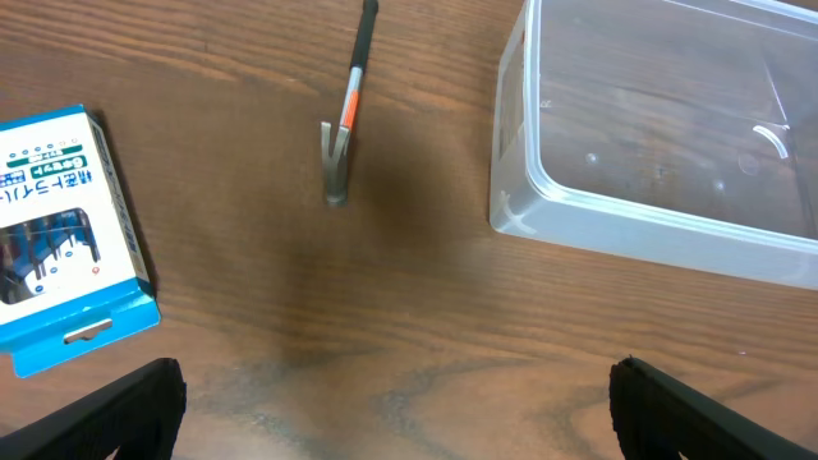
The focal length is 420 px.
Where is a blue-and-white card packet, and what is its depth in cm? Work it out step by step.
Pixel: (53, 243)
Edges: (23, 119), (85, 351)
Size in pixels = √((85 − 23)² + (351 − 119)²) = 240 px
Actual size ≈ 14.6 cm
Depth = focal length × actual size ÷ size in pixels = 420 × 14.6 ÷ 240 = 25.6 cm
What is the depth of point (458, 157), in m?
0.319
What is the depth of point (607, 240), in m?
0.272
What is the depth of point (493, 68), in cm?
35.3
